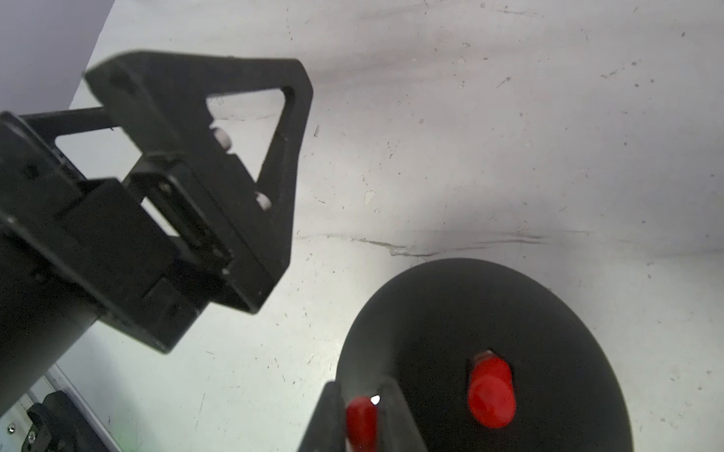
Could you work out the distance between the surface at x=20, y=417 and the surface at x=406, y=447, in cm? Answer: 45.8 centimetres
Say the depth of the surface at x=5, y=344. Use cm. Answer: 8.2 centimetres
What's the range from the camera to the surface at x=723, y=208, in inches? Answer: 7.1 inches
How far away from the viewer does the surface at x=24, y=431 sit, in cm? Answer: 32.7 centimetres
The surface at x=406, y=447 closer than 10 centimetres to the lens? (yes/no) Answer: Yes
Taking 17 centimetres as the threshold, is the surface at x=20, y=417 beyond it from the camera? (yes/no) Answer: Yes
